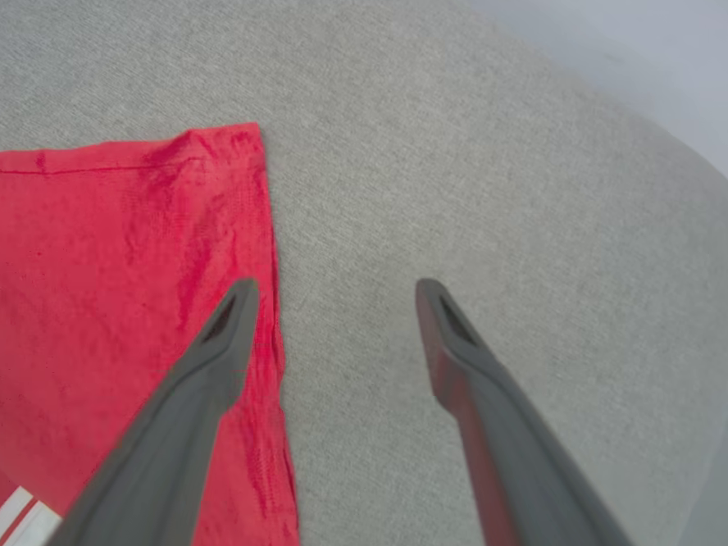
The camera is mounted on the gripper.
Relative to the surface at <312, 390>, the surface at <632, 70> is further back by 8.1 inches.
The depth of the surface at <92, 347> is 8.5 inches.
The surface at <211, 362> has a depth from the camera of 3.1 inches.
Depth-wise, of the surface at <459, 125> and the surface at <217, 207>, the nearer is the surface at <217, 207>.
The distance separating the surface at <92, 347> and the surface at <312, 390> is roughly 5.1 inches.
